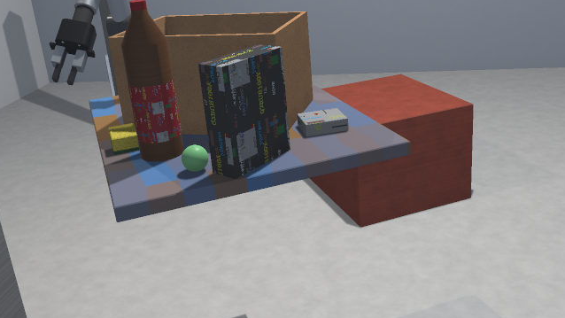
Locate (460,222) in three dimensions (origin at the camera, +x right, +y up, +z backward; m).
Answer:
(0.744, -0.267, -2.550)

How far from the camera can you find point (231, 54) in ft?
3.643

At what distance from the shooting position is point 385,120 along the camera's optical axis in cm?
246.0

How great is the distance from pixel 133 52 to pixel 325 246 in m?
1.510

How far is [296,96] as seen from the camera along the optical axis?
1.369m

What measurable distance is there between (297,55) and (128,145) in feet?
1.372

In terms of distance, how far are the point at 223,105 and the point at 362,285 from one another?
4.347 feet

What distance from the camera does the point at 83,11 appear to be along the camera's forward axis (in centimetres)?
132.2

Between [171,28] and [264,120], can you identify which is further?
[171,28]

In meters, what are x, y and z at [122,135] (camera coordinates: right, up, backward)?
(-0.335, 0.050, -1.280)

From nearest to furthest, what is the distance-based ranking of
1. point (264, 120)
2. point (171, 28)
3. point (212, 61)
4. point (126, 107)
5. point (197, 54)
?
point (212, 61) → point (264, 120) → point (197, 54) → point (126, 107) → point (171, 28)

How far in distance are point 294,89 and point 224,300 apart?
1.089 metres

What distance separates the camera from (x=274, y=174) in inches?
44.41

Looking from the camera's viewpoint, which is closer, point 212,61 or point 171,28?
point 212,61

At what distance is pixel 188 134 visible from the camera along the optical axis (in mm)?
1355

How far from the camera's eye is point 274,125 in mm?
1166

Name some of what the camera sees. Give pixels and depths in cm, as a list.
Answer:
- sponge (123, 138): 126.9 cm
- box (322, 122): 127.4 cm
- ball (195, 158): 112.7 cm
- bottle (151, 87): 116.1 cm

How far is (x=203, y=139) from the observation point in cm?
131.6
